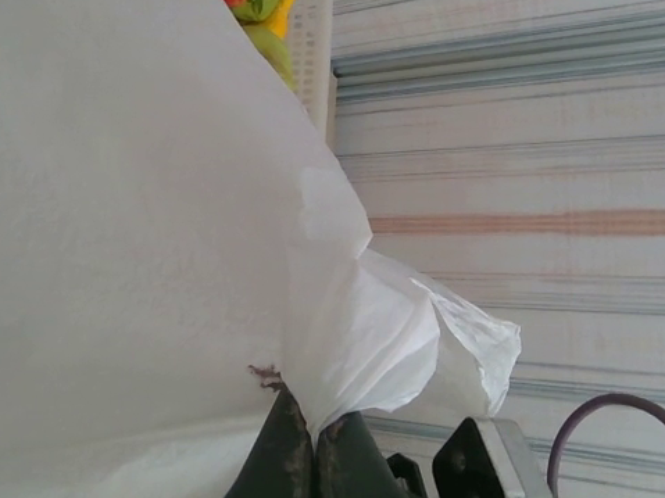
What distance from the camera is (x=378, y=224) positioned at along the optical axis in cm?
86.3

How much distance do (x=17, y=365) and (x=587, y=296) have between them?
0.70 m

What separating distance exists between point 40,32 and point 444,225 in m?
0.67

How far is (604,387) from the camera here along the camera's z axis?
0.72 meters

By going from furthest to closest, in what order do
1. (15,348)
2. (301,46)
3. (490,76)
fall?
(490,76), (301,46), (15,348)

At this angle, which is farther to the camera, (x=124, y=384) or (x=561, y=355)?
(x=561, y=355)

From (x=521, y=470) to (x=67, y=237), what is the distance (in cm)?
21.6

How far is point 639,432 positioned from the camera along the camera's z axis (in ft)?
2.31

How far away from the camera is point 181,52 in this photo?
243 mm

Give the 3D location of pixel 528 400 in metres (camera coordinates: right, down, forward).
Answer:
(0.262, 0.202, 0.752)

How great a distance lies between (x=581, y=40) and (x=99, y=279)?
769 millimetres

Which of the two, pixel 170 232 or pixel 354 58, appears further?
pixel 354 58

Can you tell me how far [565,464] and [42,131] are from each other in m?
0.73

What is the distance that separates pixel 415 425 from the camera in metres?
0.80

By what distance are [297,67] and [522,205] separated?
0.42m

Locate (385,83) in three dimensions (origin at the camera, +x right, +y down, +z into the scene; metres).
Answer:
(0.087, -0.274, 0.887)

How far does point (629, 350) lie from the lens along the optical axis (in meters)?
0.72

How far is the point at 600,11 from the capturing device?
2.352 ft

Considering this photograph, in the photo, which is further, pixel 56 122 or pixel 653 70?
pixel 653 70

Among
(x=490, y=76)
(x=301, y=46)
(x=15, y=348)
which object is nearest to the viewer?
(x=15, y=348)

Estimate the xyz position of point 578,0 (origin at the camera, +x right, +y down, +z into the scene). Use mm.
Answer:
(320, -323, 695)

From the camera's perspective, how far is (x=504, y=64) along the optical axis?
2.680 feet

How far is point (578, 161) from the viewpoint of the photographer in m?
0.77
